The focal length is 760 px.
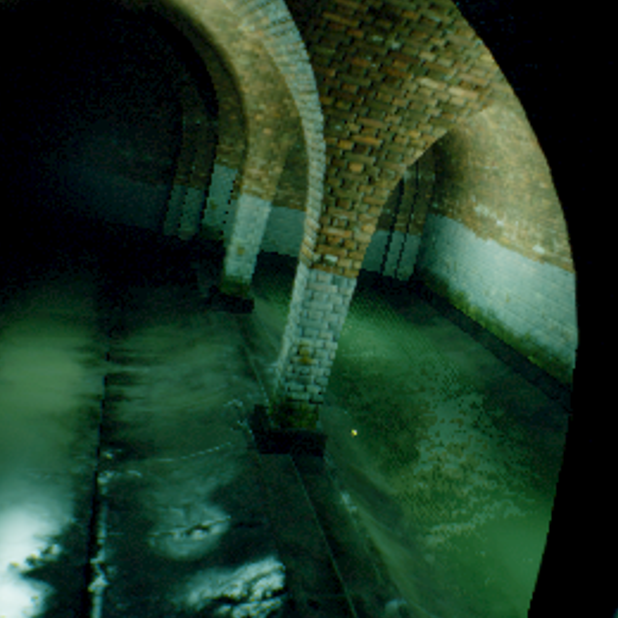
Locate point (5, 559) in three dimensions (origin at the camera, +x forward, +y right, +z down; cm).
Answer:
(620, -211, 179)

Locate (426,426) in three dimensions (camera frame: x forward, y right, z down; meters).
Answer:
(10.52, 1.69, 1.60)

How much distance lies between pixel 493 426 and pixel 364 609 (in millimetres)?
5696

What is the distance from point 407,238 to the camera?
17.7 metres

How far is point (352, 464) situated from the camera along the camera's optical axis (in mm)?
8191

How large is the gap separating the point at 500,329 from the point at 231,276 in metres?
4.90

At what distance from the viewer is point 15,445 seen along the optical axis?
25.9 ft

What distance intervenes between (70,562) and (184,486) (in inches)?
48.6

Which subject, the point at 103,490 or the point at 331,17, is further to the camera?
the point at 103,490

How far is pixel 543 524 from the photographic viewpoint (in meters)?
8.31

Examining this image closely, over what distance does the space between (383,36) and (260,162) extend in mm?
6062

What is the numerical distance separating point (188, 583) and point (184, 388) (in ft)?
12.1

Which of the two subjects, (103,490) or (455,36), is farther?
(103,490)

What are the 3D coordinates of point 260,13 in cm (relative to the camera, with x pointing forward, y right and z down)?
(673, -39, -264)

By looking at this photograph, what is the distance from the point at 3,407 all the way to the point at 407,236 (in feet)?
35.8

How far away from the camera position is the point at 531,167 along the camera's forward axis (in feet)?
41.1

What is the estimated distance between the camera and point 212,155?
1634 cm

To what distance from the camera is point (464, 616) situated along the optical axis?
6.09m

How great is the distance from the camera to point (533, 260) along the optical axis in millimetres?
12714

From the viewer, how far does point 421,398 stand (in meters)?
11.7
